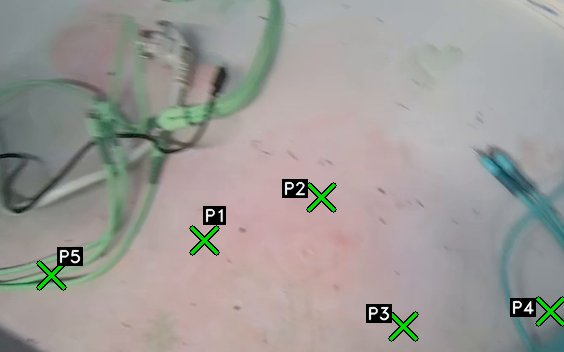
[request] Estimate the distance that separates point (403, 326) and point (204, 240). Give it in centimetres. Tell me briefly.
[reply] Around 14 centimeters.
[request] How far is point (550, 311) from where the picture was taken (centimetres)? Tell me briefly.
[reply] Point (550, 311) sits about 20 centimeters away.
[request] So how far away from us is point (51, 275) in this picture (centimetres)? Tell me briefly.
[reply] The camera is 31 centimeters from point (51, 275).
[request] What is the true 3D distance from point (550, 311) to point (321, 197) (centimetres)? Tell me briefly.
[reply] Around 15 centimeters.
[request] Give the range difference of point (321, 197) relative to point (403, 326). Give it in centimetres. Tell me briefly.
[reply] Depth difference is 5 centimeters.
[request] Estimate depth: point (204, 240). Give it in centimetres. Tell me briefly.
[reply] I'd say 29 centimeters.
